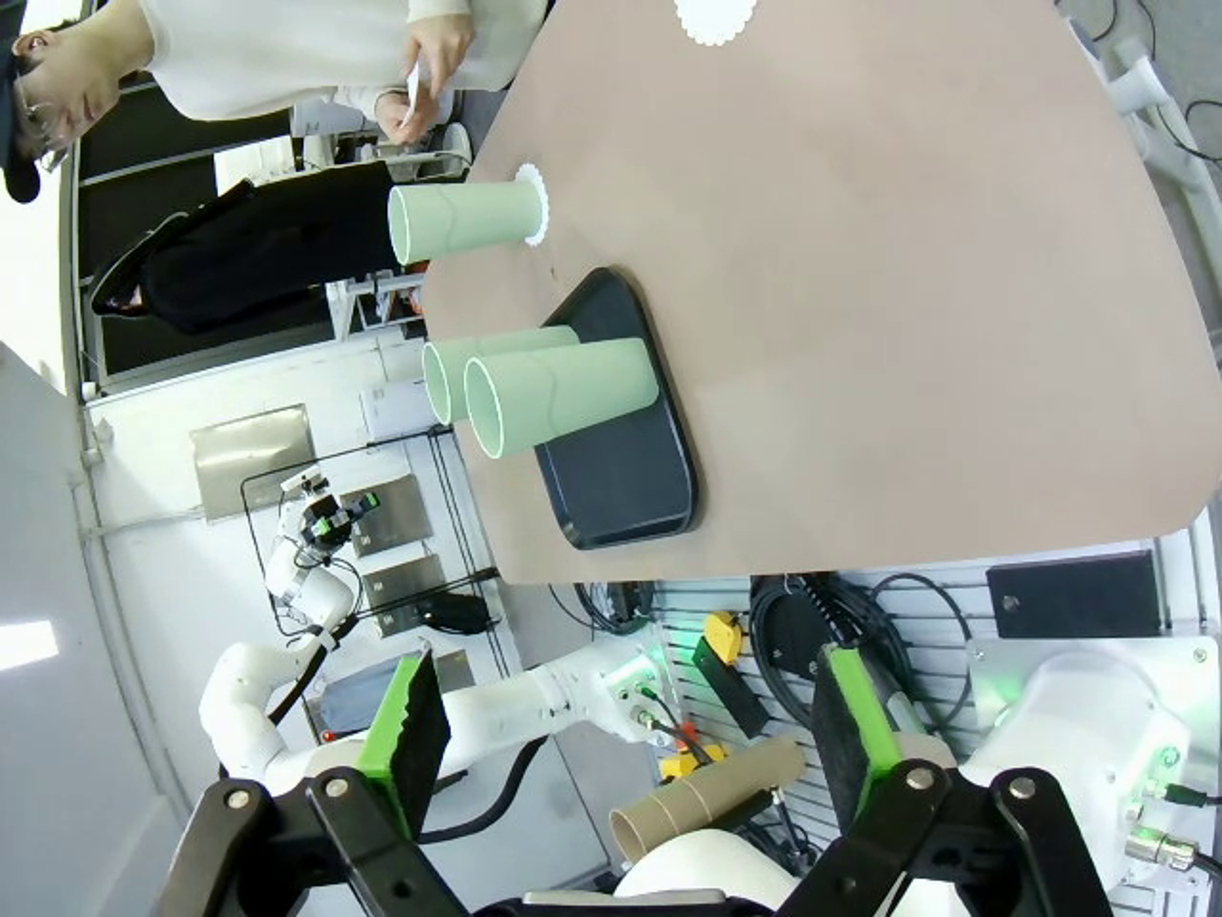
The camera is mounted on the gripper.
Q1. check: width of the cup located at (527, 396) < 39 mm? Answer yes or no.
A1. no

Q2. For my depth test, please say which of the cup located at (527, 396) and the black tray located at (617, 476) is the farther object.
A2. the black tray

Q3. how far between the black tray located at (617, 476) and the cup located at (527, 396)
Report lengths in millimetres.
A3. 214 mm

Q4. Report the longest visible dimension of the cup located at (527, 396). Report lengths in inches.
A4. 6.5 in

